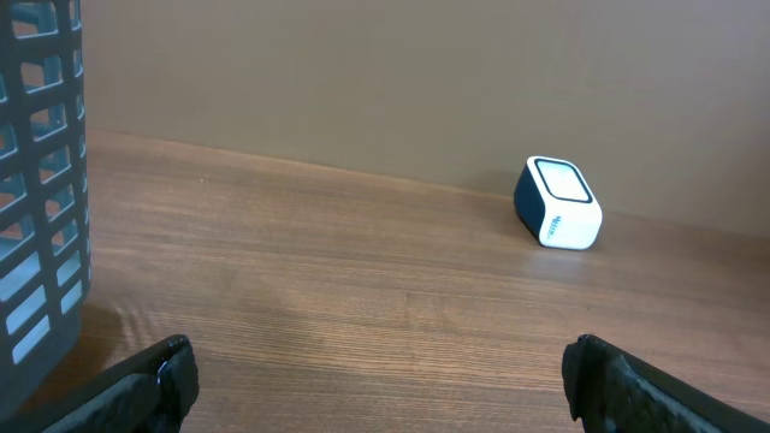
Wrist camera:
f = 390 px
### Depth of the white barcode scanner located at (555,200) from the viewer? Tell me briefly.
The camera is separated from the white barcode scanner located at (555,200) by 20.4 in.

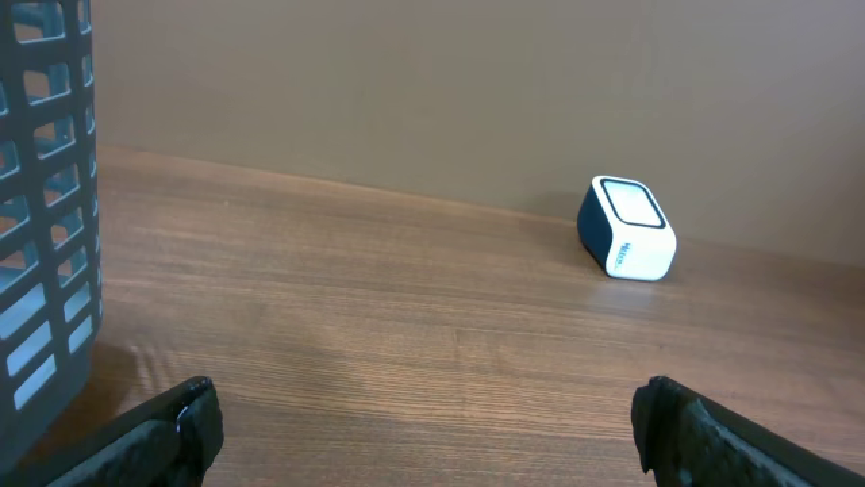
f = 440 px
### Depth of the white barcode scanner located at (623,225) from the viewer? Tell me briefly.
The camera is separated from the white barcode scanner located at (623,225) by 20.4 in.

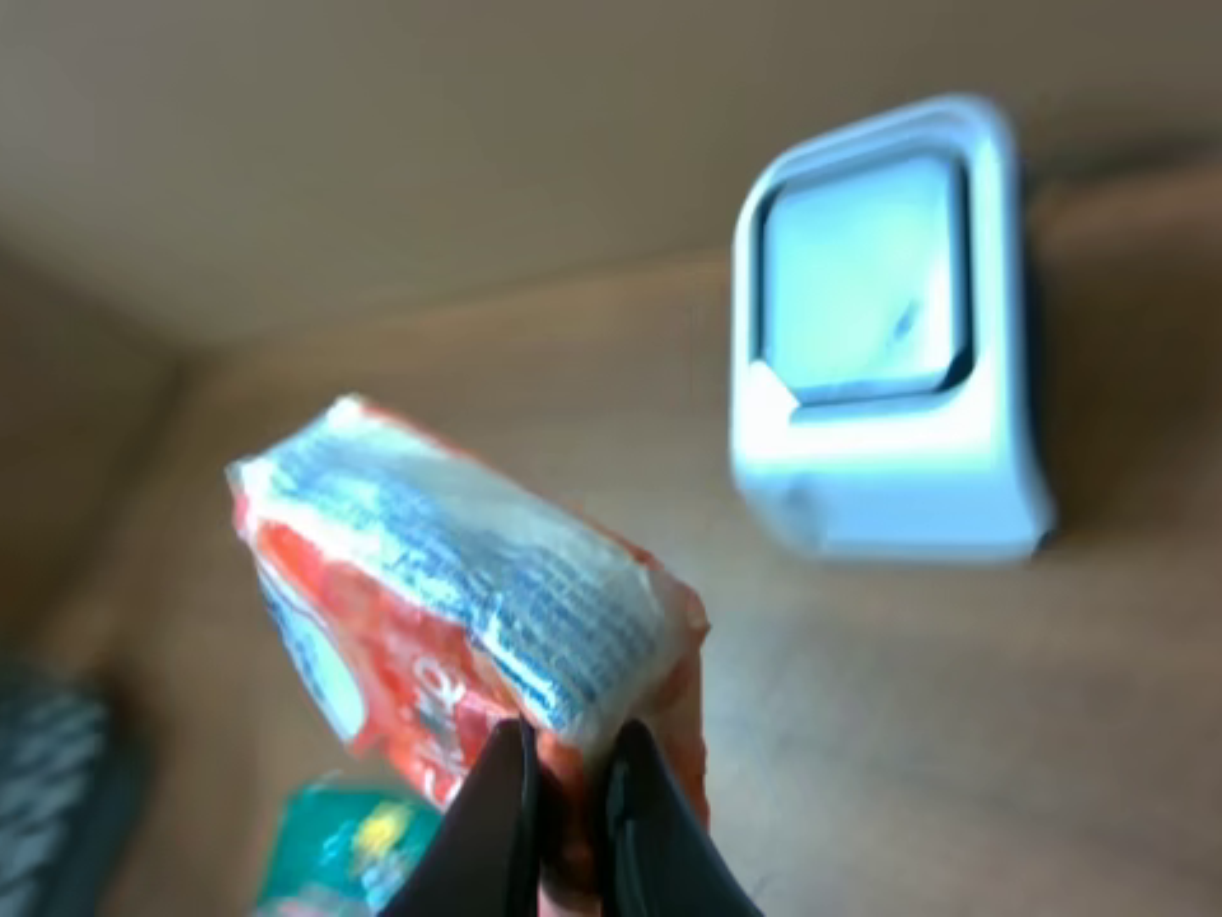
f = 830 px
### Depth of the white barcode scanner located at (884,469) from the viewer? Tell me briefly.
The camera is separated from the white barcode scanner located at (884,469) by 9.7 in.

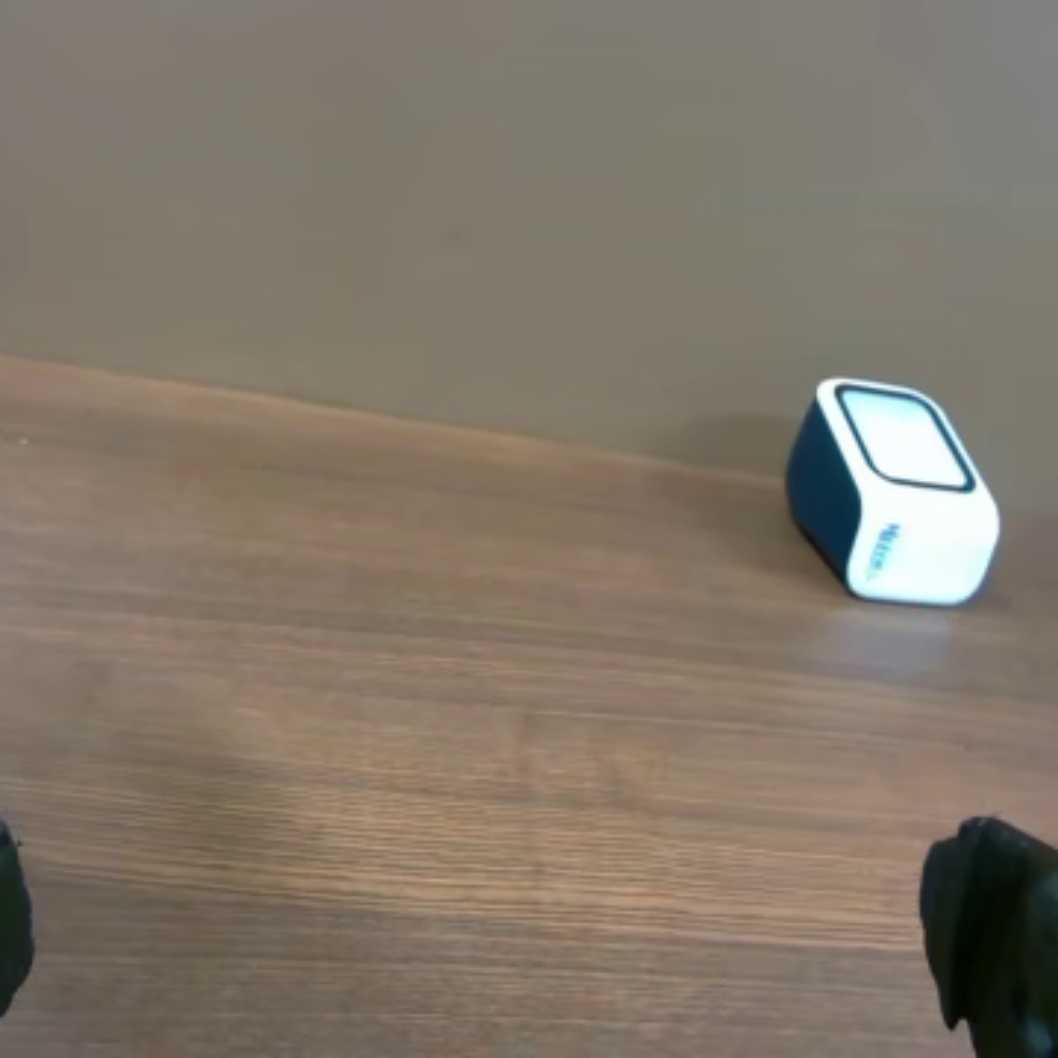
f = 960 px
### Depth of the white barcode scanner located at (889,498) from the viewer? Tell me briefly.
The camera is separated from the white barcode scanner located at (889,498) by 20.3 in.

